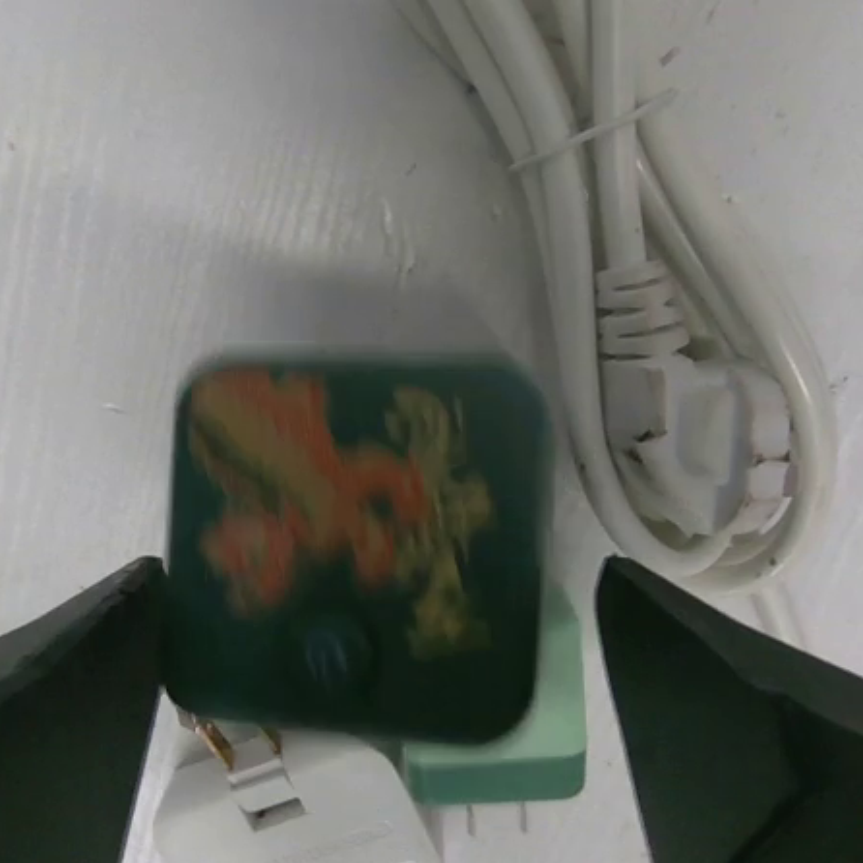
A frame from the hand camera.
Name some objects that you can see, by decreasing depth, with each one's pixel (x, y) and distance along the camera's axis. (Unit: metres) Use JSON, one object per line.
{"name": "green plug adapter", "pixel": [544, 757], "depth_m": 0.182}
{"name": "white power cable", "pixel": [701, 418], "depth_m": 0.154}

